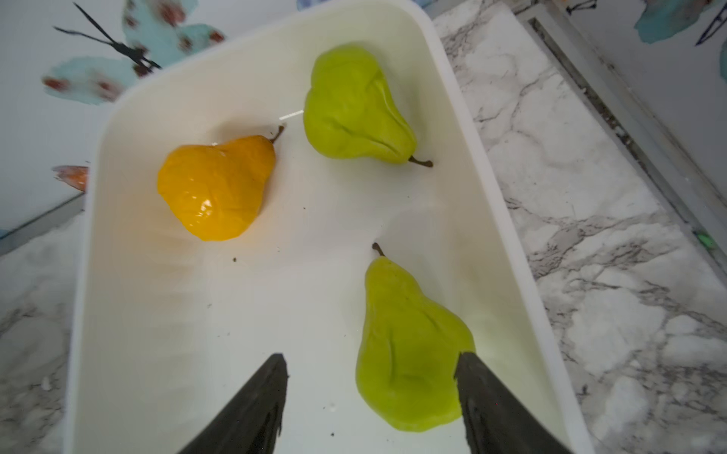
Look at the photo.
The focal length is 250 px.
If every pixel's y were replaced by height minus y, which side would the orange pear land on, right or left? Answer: left
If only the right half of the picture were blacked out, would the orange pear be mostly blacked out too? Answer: no
